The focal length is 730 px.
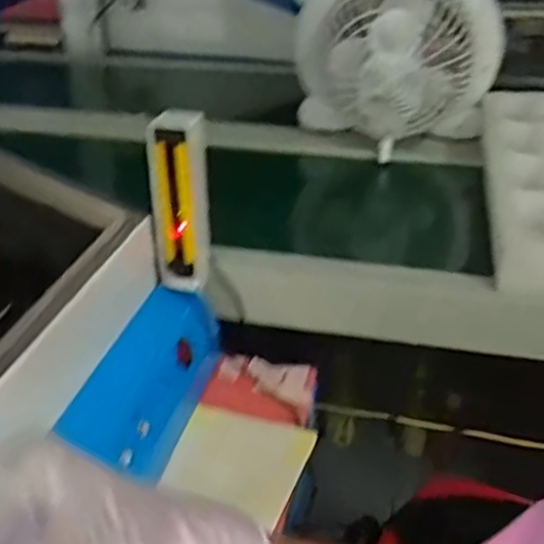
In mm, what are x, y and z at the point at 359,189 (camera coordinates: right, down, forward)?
(119, -114, 1002)

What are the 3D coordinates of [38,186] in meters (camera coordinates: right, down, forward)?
(-0.208, -0.076, 0.646)

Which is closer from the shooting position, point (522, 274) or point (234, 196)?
point (522, 274)

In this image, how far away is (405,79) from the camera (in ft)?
2.85

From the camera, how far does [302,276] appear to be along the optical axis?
69.8 centimetres

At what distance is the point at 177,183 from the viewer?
63.7cm

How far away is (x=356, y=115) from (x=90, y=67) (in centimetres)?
67.1

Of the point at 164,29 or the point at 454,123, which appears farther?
the point at 164,29

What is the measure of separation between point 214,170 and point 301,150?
0.14 metres

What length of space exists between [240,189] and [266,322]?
379 millimetres

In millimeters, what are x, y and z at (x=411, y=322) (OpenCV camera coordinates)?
(130, 47, 688)

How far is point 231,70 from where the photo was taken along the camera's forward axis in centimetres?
130.3

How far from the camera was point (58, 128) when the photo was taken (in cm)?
107.4

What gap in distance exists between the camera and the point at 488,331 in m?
0.68

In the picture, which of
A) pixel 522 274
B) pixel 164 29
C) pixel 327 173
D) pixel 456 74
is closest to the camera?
pixel 522 274

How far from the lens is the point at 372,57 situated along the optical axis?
0.85m

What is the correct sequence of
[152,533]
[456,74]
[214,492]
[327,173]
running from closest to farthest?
[152,533], [214,492], [456,74], [327,173]

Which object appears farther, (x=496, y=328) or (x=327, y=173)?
(x=327, y=173)

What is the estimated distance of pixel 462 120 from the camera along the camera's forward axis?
3.093ft

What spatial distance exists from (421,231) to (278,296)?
39.7cm

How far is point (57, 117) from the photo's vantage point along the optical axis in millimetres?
1074

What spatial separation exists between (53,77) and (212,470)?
1.13 metres

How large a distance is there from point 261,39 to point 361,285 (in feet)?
3.07
